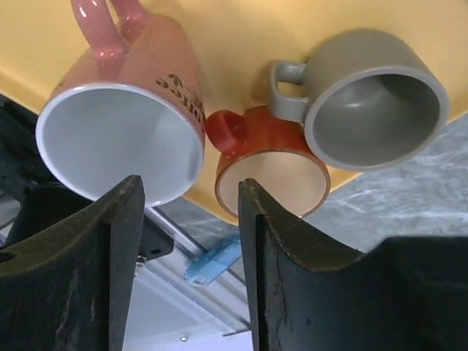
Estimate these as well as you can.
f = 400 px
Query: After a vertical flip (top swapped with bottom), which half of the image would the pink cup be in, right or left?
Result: Left.
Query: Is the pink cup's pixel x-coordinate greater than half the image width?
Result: No.
